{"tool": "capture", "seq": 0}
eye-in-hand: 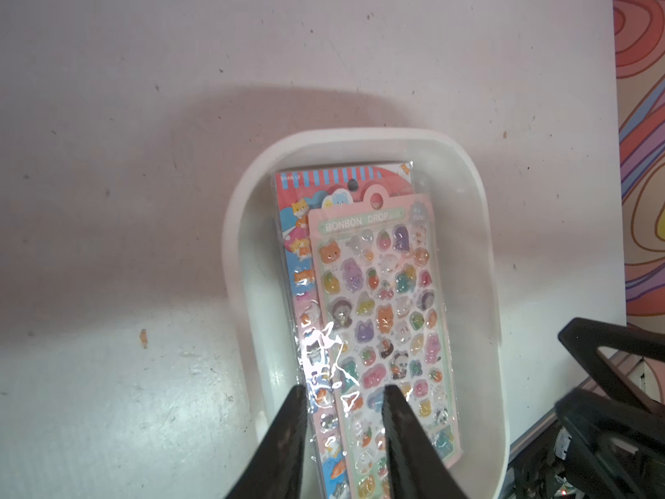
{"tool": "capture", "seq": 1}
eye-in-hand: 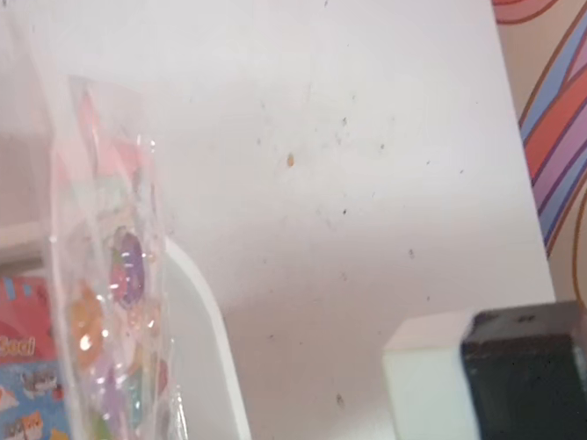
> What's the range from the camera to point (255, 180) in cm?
~34.2 centimeters
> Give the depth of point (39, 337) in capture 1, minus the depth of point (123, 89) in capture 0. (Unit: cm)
4.5 centimeters
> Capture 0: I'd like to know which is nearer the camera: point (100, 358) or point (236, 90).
Point (100, 358)
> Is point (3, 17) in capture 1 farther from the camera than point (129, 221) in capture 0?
Yep
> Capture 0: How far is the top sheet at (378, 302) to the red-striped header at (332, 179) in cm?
~7.9 centimeters
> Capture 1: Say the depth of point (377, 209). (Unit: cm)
~42.7 centimeters
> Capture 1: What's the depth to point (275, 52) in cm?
~37.4 centimeters
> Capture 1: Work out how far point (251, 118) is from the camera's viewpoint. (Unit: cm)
~34.9 centimeters
